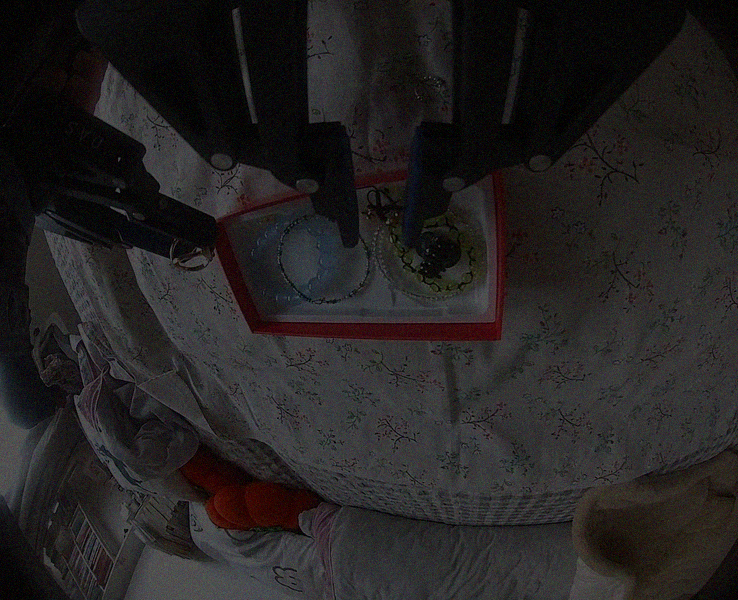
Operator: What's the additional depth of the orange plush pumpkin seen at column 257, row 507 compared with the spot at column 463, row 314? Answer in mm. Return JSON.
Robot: {"result_mm": 377}
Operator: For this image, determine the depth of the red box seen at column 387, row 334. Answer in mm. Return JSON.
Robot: {"result_mm": 171}
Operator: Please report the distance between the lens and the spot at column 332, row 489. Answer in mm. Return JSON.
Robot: {"result_mm": 499}
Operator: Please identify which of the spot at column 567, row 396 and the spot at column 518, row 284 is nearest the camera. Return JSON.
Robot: {"result": "spot at column 518, row 284"}
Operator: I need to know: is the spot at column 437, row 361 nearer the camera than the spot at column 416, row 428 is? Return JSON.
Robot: {"result": true}
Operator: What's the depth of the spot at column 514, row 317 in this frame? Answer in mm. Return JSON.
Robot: {"result_mm": 198}
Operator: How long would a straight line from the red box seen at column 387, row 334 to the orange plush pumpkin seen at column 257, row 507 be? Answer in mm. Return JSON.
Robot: {"result_mm": 687}
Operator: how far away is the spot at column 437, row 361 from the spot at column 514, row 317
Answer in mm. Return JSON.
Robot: {"result_mm": 76}
